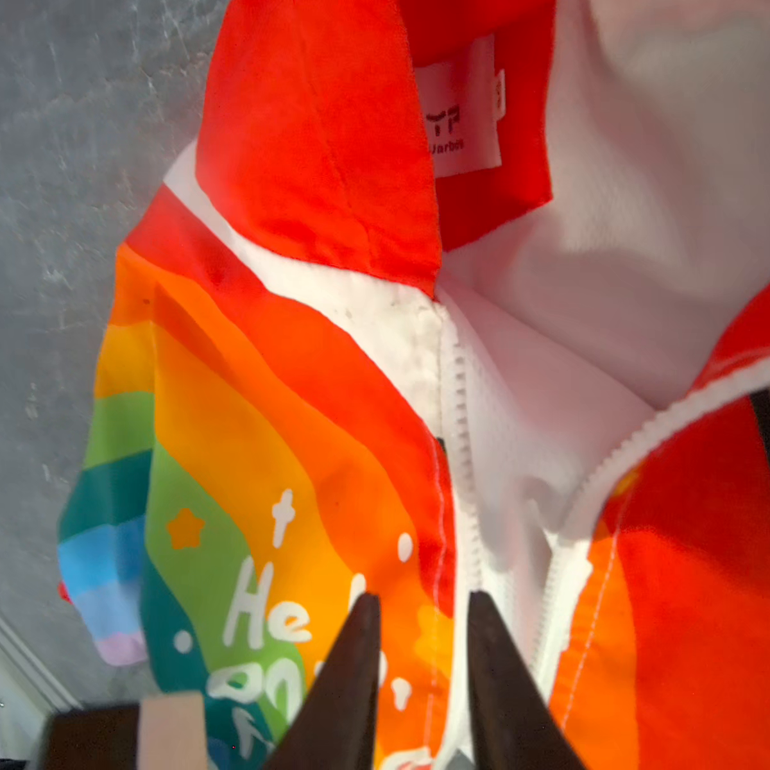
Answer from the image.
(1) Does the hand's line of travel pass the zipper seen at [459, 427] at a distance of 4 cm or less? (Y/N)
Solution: Y
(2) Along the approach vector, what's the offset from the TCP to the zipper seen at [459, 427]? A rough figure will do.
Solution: 4 cm
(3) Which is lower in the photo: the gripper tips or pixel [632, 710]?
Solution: pixel [632, 710]
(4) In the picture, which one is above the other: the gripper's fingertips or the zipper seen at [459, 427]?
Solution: the zipper seen at [459, 427]
